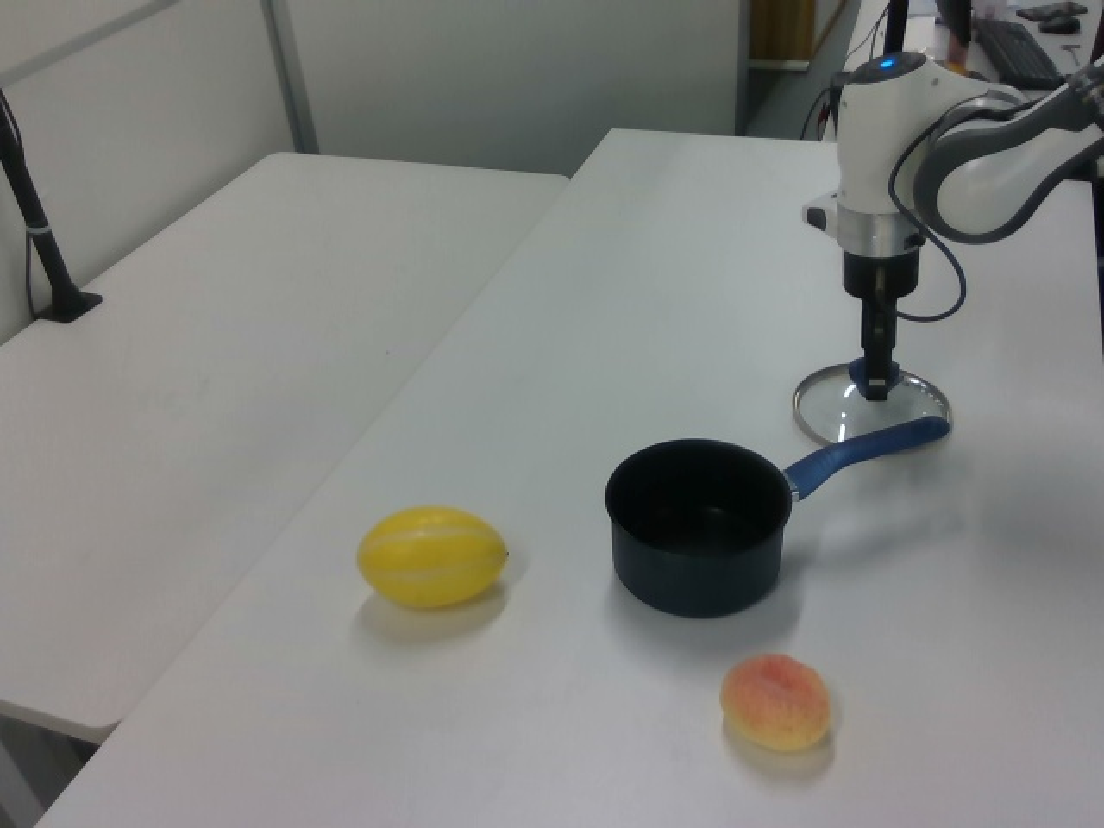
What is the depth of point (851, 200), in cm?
102.0
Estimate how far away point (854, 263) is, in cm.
106.3
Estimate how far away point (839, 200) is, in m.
1.043
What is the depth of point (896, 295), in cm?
106.6
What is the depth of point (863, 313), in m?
1.104
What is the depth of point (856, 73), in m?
0.976
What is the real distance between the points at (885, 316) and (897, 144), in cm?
18.6
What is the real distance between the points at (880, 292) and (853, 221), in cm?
8.3
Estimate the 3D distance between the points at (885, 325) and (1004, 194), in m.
0.227
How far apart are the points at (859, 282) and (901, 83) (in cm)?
20.7
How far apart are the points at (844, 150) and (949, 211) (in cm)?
14.1
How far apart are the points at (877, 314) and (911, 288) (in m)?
0.042
